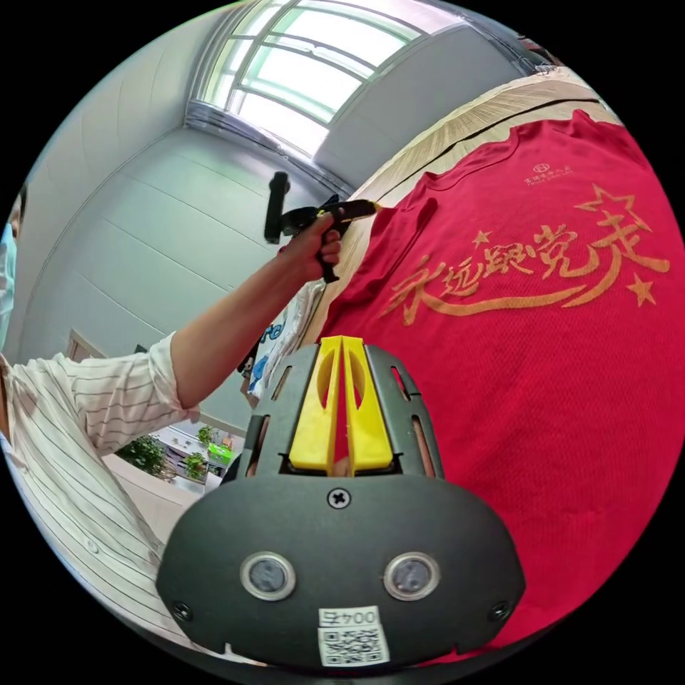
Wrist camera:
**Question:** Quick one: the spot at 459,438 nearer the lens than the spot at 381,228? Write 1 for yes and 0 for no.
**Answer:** 1

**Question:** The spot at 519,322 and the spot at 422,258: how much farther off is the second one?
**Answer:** 130 mm.

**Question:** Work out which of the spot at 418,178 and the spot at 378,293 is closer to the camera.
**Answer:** The spot at 378,293.

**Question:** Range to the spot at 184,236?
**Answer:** 1261 mm.

